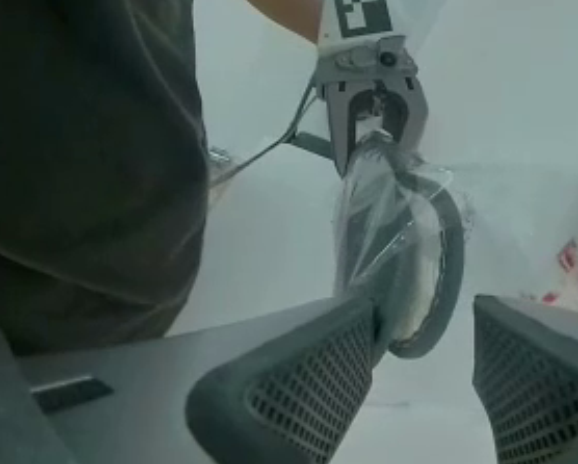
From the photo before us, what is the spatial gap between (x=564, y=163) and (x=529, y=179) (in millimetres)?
107

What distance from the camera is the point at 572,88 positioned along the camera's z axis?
419 millimetres

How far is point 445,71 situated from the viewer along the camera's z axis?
3.131 ft

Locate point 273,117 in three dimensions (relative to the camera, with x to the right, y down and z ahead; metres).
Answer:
(-0.098, -0.546, 1.543)

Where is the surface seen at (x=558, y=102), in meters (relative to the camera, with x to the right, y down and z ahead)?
(0.560, -0.256, 0.462)

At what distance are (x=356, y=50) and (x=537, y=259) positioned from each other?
532mm

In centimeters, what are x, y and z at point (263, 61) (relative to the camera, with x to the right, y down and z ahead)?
(-16.1, -74.6, 135.3)

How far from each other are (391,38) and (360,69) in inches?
1.67

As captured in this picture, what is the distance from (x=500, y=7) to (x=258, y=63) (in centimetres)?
106.6

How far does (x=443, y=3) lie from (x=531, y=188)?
0.868 meters

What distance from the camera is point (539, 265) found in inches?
18.96

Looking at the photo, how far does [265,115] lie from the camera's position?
1547 millimetres

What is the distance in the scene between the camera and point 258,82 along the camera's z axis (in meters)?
1.431

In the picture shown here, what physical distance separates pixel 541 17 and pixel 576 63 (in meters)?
0.222

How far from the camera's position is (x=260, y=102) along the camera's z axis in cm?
150.5

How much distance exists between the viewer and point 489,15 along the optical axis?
27.15 inches

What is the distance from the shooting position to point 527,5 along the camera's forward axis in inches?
21.40

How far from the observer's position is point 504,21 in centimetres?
63.7
